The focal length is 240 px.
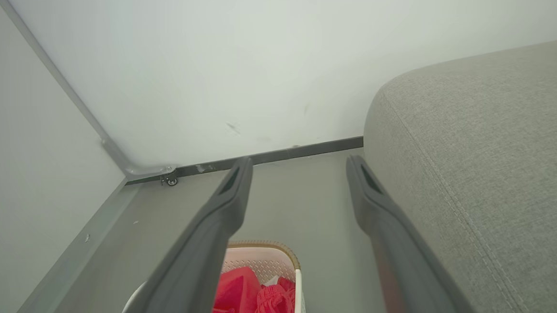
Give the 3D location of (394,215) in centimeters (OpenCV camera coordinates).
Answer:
(3.7, 1.9, 7.4)

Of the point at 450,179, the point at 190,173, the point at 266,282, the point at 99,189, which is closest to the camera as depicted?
the point at 450,179

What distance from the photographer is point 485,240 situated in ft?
0.618

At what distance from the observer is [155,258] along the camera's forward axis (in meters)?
0.718

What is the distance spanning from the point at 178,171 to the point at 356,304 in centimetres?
82.4

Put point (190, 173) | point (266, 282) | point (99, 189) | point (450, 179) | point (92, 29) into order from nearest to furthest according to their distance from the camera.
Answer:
point (450, 179)
point (266, 282)
point (92, 29)
point (99, 189)
point (190, 173)

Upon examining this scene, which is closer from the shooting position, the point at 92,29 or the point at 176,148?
the point at 92,29

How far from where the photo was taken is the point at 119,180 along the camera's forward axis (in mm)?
942

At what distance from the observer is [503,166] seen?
0.212m

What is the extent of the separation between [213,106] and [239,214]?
782 mm

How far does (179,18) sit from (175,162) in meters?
0.551

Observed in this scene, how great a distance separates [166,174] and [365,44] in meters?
0.851

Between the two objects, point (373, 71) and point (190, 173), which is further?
point (190, 173)

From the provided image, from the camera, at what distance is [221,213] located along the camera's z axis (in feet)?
0.266

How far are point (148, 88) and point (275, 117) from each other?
43.6cm

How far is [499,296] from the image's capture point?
0.166m

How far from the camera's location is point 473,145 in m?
0.244

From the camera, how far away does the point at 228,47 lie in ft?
2.274

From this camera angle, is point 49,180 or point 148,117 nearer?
point 49,180

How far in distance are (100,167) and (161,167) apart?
205 millimetres

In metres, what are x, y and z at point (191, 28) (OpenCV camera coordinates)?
(-0.245, -0.364, 0.670)

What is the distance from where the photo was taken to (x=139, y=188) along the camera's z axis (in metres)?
1.038

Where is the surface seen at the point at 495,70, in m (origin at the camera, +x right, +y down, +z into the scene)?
(0.322, -0.128, 0.331)
